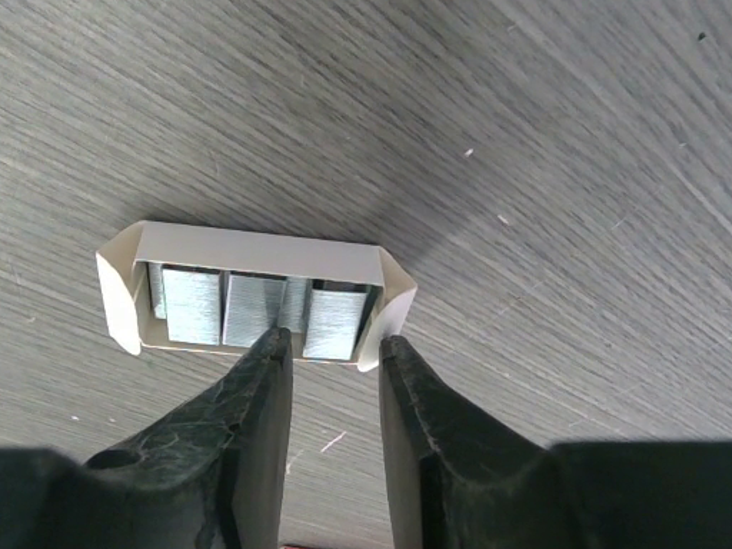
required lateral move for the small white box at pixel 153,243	left
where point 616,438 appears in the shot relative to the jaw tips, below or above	below
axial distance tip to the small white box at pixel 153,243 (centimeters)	0.6
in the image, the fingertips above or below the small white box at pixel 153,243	below
